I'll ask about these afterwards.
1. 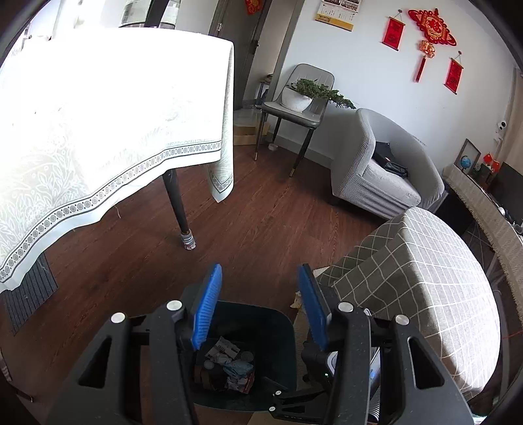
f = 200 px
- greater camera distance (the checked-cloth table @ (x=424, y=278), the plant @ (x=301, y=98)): the plant
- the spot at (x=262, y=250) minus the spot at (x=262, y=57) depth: -119.7 centimetres
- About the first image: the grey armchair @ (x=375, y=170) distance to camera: 100.6 centimetres
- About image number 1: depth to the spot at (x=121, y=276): 59.1 centimetres
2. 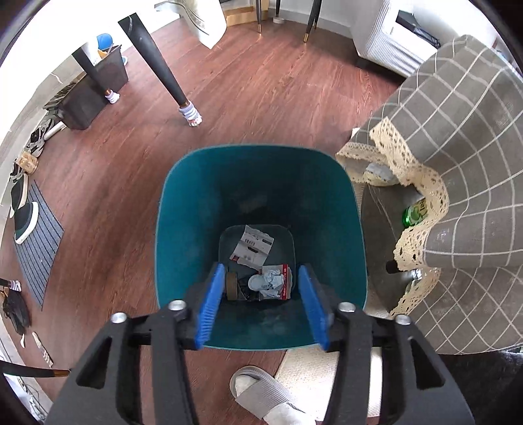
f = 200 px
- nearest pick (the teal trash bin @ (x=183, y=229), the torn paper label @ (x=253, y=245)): the teal trash bin
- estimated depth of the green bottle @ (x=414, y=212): 32.8 centimetres
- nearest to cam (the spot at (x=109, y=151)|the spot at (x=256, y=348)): the spot at (x=256, y=348)
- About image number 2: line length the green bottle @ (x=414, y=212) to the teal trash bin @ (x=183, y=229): 43.3 centimetres
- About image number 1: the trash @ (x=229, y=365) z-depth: 43.0 centimetres
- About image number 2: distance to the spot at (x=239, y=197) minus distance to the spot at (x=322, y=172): 11.1 centimetres
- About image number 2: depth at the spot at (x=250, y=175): 29.4 centimetres
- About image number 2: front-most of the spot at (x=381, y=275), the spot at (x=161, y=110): the spot at (x=381, y=275)
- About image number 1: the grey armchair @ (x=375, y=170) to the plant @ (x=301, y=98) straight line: 69.3 centimetres
